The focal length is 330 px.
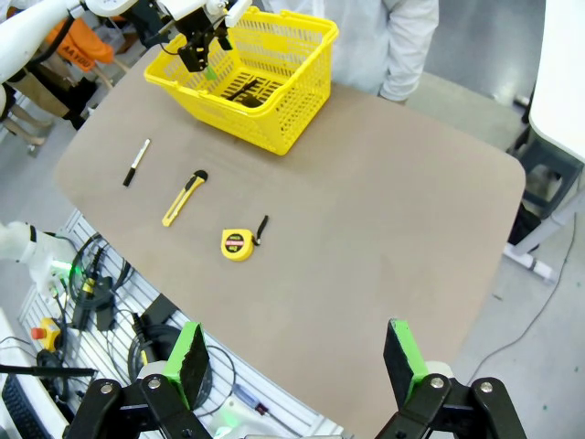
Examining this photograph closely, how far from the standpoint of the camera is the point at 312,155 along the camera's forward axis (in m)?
0.661

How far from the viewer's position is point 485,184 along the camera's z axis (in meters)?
0.559

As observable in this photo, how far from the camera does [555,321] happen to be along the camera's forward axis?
1.173m

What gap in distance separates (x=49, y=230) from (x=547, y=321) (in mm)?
3179

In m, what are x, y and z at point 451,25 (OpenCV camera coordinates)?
(1.159, -1.481, 1.915)

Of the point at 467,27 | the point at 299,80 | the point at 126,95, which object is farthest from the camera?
the point at 467,27

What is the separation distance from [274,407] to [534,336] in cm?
127.9

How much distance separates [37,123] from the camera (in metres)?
2.439

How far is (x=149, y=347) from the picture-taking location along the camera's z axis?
692mm

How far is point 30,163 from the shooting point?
2.464m

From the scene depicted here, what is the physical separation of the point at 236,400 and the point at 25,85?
2.566 m

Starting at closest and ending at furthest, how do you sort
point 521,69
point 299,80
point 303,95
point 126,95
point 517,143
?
1. point 299,80
2. point 303,95
3. point 126,95
4. point 517,143
5. point 521,69

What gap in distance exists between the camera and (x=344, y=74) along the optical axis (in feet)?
2.618

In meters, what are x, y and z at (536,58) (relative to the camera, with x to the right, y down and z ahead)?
(1.746, -1.215, 1.689)

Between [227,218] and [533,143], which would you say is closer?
[227,218]

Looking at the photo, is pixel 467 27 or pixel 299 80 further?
pixel 467 27

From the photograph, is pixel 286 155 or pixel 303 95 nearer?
pixel 303 95

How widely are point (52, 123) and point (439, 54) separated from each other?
3462 millimetres

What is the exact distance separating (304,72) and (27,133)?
10.820 feet

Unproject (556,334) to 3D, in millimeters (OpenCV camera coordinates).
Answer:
(1241, 502, 1151)

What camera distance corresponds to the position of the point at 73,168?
33.17 inches

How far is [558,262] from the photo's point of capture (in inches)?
49.62

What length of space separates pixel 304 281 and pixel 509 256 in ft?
4.049
